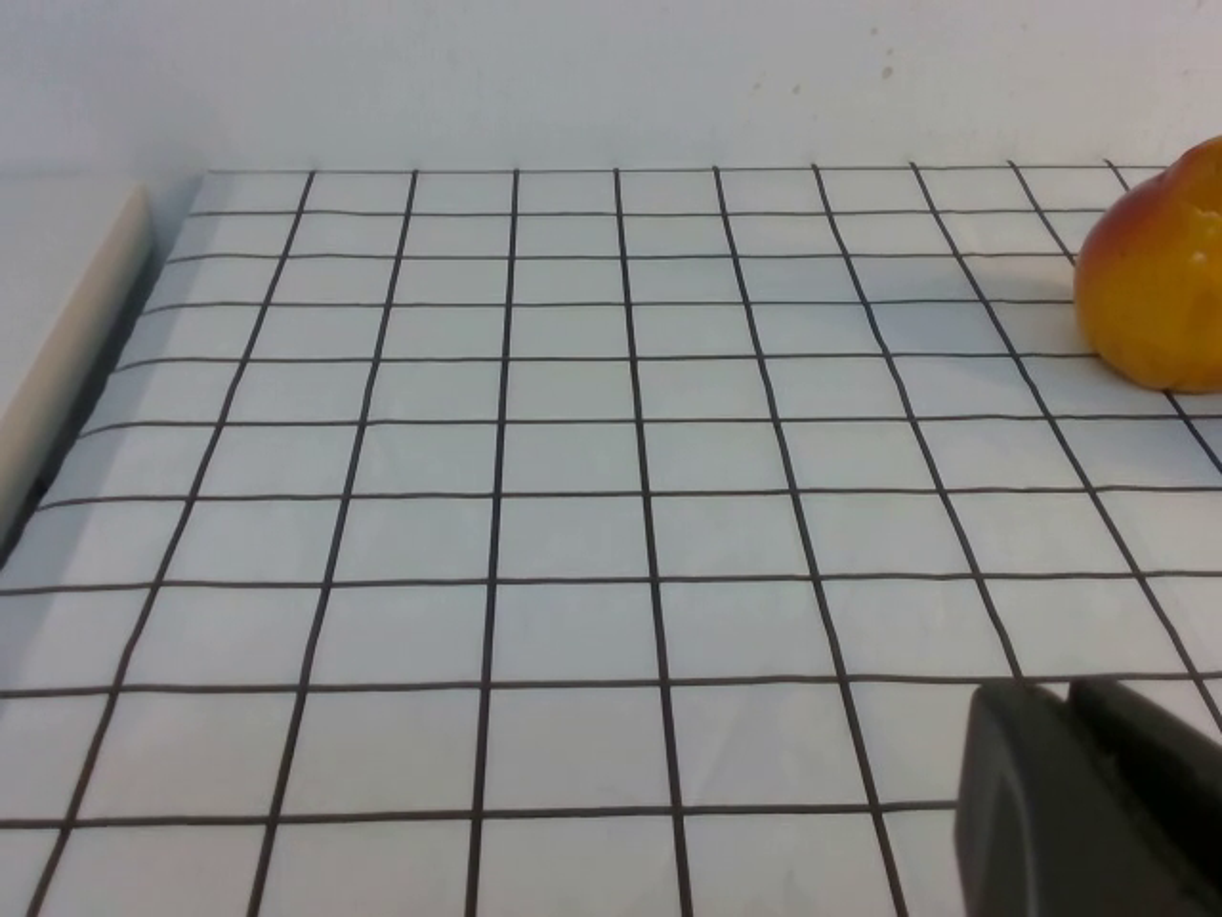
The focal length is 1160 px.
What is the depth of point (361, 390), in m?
0.412
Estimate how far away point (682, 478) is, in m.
0.379
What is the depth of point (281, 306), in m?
0.453
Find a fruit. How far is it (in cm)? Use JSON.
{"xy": [1148, 281], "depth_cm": 39.6}
